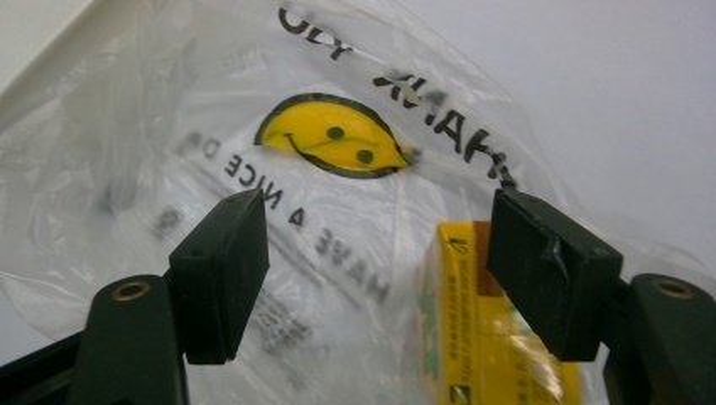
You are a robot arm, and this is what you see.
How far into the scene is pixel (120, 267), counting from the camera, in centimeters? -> About 23.0 centimeters
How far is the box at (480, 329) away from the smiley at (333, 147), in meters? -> About 0.168 meters
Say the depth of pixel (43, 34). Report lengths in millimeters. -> About 305 millimeters
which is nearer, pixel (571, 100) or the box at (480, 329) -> The box at (480, 329)
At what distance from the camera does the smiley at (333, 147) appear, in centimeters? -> About 25.0 centimeters
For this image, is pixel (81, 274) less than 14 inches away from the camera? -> Yes
